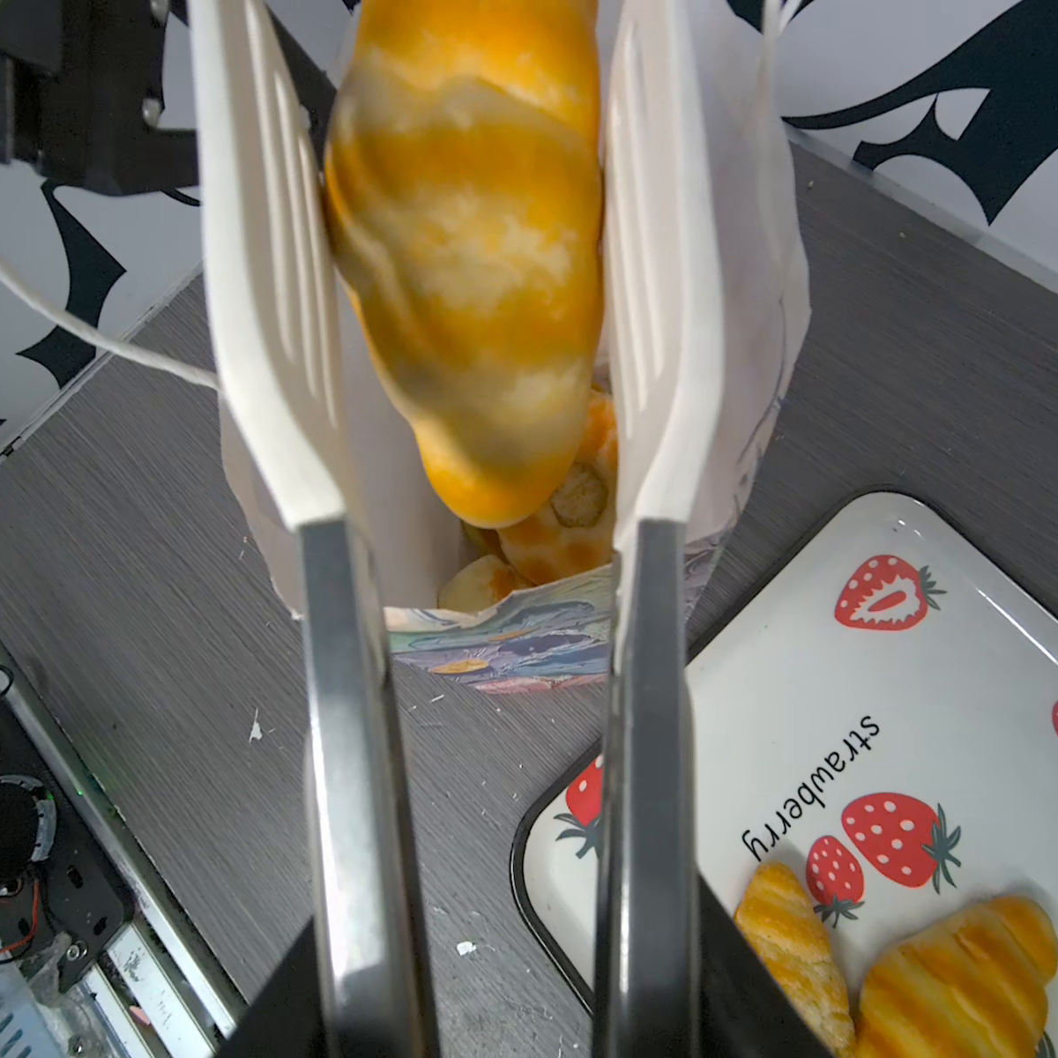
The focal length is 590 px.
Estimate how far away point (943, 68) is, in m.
0.394
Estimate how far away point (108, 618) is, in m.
0.446
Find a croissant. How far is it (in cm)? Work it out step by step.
Location: (956, 989)
Edge pixels: (866, 976), (1052, 976)
Apparent size = 1052 − 866 = 186 px
True size ≈ 9.1 cm
Distance = focal length × true size ÷ apparent size = 590 × 9.1 ÷ 186 = 28.9 cm
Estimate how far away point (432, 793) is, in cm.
38.6
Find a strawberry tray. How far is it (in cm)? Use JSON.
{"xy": [932, 755], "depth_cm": 35.6}
